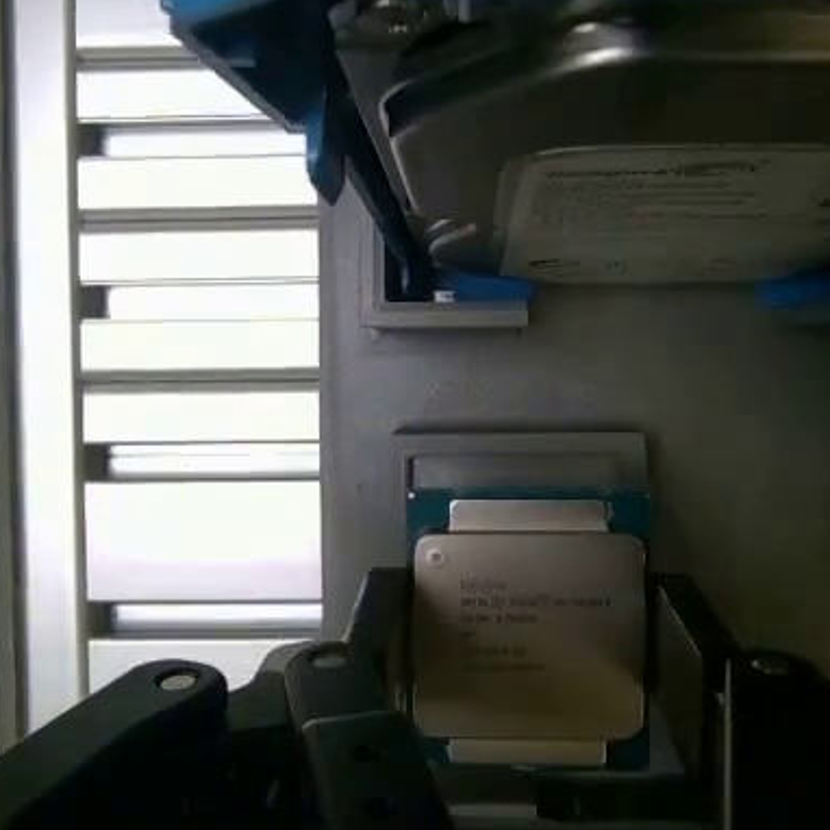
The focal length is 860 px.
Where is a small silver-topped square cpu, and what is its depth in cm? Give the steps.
Position in the image: (529, 633)
Edge pixels: (527, 533), (527, 739)
Apparent span = 739 - 533 = 206 px
True span: about 3.3 cm
Depth = focal length * true span / apparent span = 860 * 3.3 / 206 = 13.8 cm
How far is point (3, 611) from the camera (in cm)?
21.4
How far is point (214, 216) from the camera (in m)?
0.21
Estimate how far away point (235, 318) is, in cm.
21.2
